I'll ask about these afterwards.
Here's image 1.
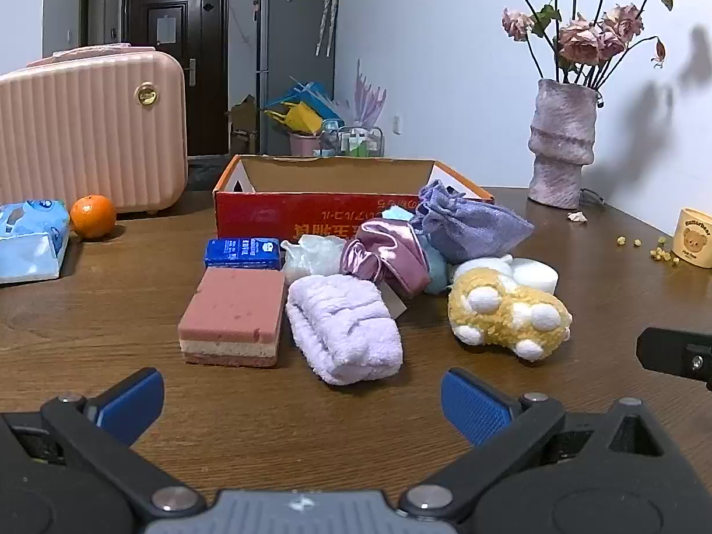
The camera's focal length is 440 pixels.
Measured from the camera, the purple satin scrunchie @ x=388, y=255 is 32.7 centimeters away.
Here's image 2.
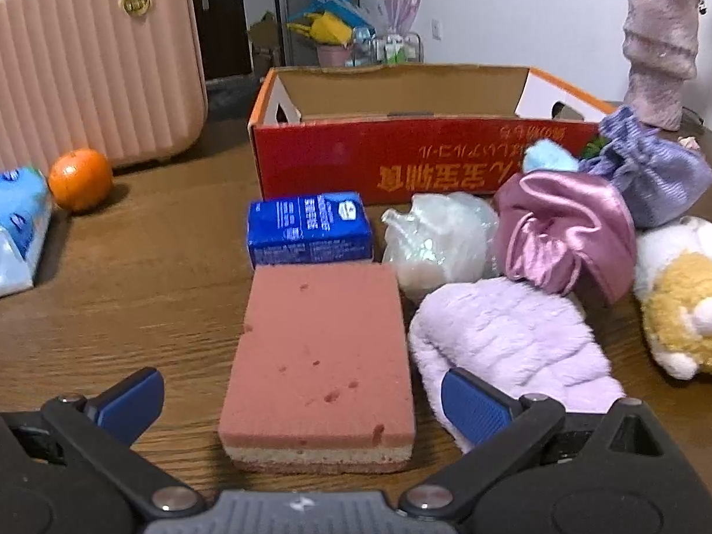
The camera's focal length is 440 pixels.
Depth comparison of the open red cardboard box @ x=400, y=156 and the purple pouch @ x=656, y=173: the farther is the open red cardboard box.
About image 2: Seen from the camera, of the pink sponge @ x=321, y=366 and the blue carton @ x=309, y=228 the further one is the blue carton.
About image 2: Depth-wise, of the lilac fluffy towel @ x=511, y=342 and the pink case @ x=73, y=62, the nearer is the lilac fluffy towel.
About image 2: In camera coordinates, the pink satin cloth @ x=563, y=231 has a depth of 16.2 centimeters.
